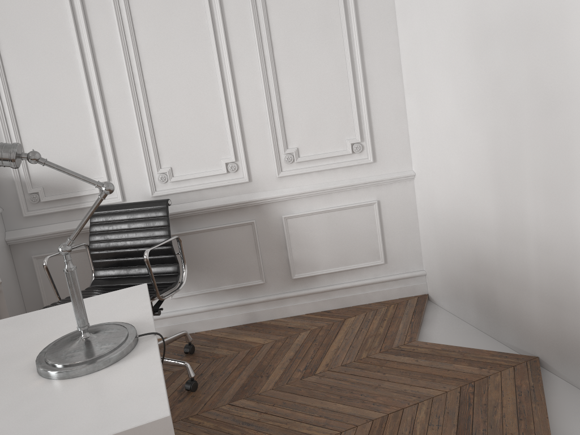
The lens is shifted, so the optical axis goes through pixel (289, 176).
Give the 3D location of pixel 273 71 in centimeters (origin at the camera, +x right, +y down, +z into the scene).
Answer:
(-9, -61, 290)

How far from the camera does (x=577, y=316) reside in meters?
2.08

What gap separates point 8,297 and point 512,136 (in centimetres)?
272

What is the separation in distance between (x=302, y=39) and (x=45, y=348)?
2.10 meters

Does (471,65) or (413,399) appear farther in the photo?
(471,65)

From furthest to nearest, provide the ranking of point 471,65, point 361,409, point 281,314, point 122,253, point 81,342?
point 281,314, point 122,253, point 471,65, point 361,409, point 81,342

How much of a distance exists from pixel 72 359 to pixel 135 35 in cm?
201

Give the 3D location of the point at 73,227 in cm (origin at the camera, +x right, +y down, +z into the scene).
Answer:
(-127, 30, 294)

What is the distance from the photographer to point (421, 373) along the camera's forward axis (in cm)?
235

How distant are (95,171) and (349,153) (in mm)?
1508

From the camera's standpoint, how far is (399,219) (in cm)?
310

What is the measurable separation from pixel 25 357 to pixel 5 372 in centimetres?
7

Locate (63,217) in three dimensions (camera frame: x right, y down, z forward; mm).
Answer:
(-1350, 243, 2978)

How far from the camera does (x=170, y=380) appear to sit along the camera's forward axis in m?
2.62

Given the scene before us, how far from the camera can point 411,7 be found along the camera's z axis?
2749mm

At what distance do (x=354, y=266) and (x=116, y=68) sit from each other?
6.06 feet

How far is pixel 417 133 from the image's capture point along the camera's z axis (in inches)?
116

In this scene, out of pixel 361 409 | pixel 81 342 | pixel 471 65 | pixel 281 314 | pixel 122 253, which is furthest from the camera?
pixel 281 314

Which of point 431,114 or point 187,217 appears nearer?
point 431,114

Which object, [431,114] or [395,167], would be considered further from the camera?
[395,167]

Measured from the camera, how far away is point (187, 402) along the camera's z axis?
94.5 inches

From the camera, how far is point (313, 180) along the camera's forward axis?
3.03 meters

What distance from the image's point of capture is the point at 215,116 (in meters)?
2.93
